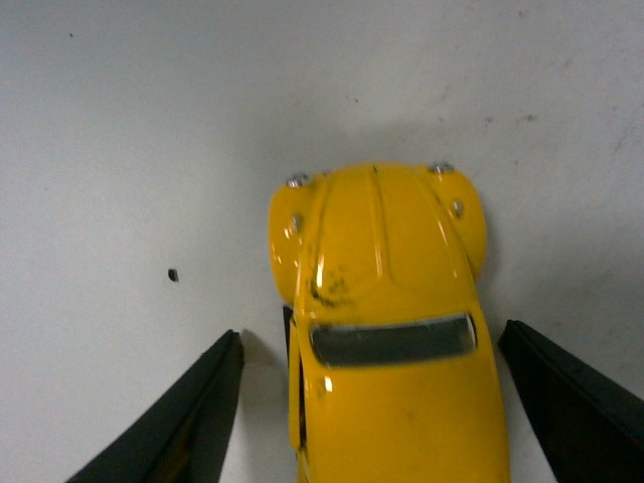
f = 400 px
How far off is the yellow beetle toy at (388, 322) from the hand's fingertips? From the fingertips, the distance to the yellow beetle toy at (388, 322) comes to 24 millimetres.
